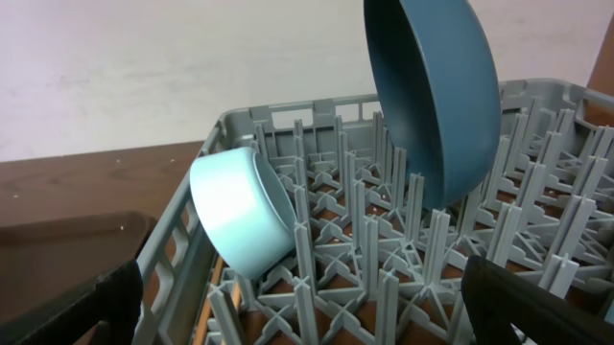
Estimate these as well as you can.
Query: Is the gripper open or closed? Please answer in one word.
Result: Open
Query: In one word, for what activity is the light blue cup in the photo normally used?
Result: Drinking
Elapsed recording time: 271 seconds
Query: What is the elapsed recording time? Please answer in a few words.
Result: 271 seconds
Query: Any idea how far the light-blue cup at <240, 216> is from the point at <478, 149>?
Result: 165 millimeters
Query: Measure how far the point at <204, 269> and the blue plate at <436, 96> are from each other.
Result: 243 millimeters
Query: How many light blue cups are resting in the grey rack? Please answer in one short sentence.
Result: There is one light blue cup in the grey rack.
